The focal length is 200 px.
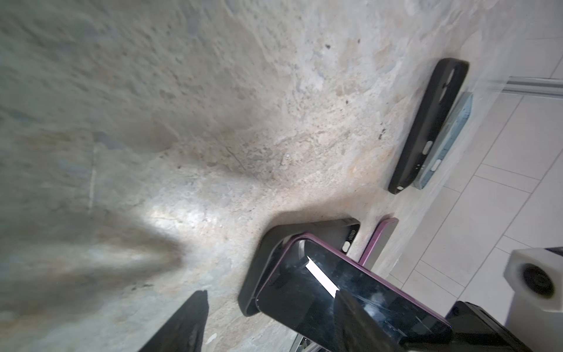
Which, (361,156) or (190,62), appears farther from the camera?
(361,156)

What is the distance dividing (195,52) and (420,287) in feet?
2.83

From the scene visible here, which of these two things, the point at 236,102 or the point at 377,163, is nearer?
the point at 236,102

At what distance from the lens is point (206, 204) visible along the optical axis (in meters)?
0.10

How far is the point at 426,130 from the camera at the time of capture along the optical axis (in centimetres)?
25.0

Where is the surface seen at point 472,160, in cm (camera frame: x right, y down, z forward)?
(63.6, -8.0, 62.1)

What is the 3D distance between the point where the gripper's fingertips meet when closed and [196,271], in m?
0.04

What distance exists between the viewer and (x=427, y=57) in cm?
18.1

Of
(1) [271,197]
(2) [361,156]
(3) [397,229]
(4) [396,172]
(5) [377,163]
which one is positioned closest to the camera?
(1) [271,197]

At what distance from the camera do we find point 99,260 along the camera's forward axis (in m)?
0.08

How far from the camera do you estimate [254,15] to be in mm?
75

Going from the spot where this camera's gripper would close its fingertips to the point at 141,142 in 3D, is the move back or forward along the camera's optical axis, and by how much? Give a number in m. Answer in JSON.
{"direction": "back", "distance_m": 0.025}

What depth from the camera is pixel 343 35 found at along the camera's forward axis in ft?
0.35

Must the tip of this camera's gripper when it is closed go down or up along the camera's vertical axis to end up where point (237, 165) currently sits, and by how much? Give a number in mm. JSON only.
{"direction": "up", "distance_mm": 61}

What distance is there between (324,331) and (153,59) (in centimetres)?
19.1

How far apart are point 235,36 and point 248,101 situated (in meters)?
0.02

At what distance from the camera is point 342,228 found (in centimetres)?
18.9

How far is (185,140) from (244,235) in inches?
2.61

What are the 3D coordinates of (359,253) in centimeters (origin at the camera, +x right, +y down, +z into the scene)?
(14.2, 9.8, 31.5)

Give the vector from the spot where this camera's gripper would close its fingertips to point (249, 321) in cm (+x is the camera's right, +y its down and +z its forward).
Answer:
(-1.9, 5.9, 8.0)

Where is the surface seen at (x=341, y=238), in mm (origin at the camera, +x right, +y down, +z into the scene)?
(71, 48, 198)

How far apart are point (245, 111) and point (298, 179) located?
0.203 ft

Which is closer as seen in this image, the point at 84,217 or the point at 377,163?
the point at 84,217

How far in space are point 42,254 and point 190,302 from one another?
5.2 centimetres

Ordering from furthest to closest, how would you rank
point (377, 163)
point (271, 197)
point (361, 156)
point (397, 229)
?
point (397, 229), point (377, 163), point (361, 156), point (271, 197)

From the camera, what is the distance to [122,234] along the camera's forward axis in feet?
0.26

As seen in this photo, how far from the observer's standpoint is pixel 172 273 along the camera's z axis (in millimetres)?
101
